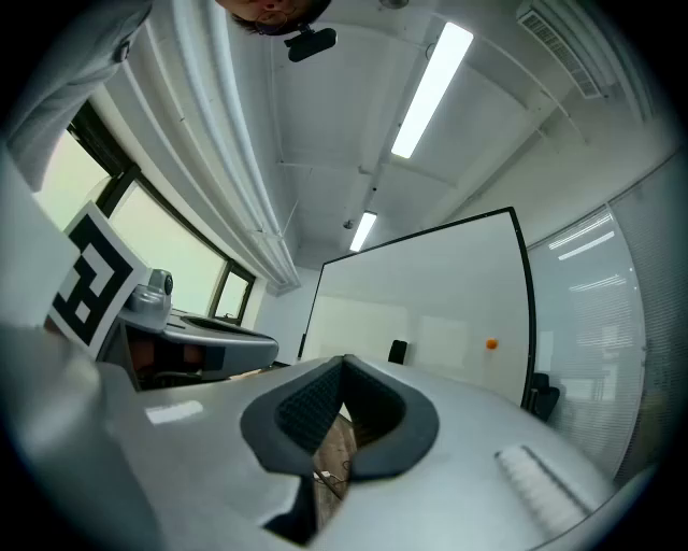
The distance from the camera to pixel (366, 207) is 109.5 in.
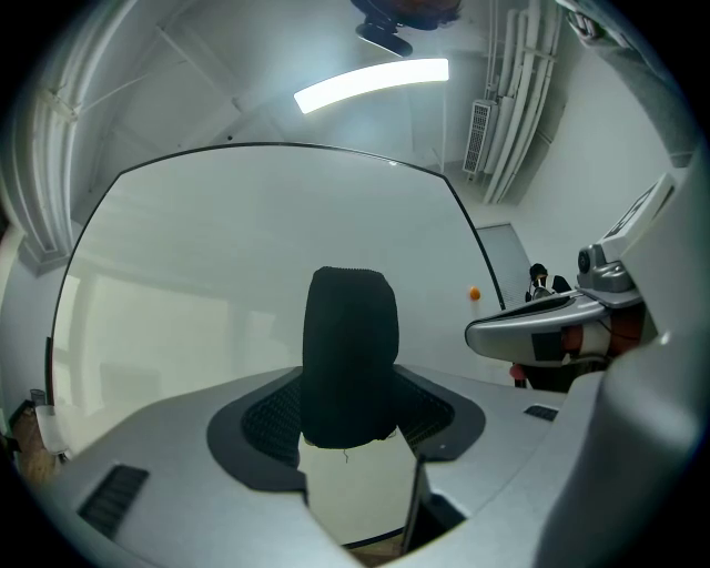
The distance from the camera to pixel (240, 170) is 11.9 in.
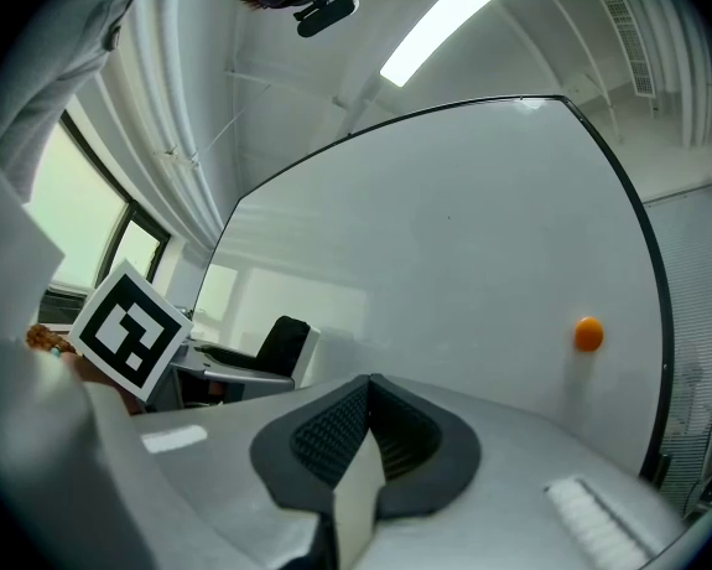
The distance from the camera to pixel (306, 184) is 18.0 in.
